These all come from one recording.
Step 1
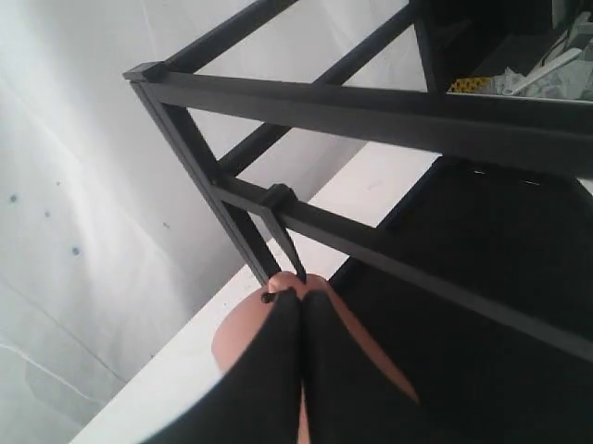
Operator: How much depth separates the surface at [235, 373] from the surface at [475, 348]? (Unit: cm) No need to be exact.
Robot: 21
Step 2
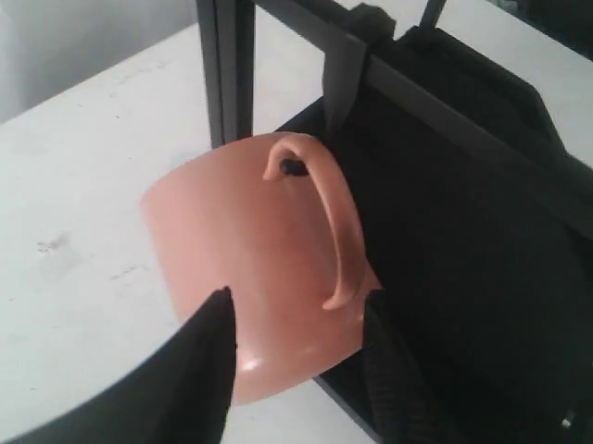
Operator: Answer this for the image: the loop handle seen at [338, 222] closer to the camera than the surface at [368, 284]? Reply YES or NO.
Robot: YES.
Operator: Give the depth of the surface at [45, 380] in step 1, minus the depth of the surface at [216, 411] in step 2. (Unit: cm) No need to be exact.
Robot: 54
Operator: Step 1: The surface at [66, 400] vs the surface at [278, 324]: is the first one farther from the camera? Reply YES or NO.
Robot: YES.
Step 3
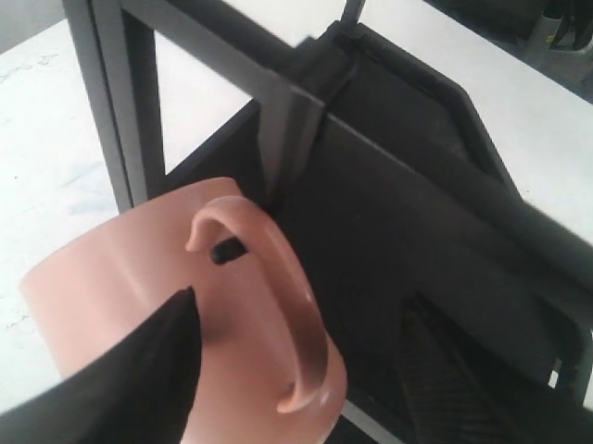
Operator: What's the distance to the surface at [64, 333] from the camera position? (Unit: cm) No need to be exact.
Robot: 14
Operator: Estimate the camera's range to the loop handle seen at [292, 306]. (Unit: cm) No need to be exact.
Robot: 11
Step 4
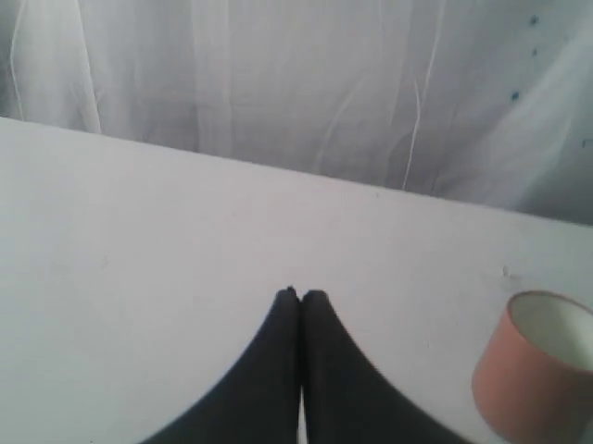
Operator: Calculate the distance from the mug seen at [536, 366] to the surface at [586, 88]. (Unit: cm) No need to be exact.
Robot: 51
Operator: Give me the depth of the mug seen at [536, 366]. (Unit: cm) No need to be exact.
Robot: 31
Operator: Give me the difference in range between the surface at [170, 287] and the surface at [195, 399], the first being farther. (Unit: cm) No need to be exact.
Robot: 11
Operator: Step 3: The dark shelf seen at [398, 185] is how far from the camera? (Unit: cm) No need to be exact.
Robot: 10
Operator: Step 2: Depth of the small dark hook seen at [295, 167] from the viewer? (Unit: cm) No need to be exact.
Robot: 16
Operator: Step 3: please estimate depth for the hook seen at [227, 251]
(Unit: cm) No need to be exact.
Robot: 12
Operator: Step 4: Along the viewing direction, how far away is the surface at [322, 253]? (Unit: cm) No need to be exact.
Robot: 54
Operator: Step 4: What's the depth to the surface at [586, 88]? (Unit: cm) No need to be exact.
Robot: 66
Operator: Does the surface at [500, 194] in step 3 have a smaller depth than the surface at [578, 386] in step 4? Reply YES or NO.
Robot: YES.
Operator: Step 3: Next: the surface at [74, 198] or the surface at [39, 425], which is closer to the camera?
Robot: surface at [39, 425]
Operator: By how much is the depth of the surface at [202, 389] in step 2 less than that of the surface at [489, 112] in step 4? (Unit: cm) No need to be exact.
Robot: 63
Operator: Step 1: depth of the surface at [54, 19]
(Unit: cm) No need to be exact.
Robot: 50
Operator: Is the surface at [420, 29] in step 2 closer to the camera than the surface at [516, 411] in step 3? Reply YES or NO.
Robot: NO.
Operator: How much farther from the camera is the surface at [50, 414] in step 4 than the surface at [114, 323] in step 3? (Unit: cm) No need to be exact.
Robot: 19
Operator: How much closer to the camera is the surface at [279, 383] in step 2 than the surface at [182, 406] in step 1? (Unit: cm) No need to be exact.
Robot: 38
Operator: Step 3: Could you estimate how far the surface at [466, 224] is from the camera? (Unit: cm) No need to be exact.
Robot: 9
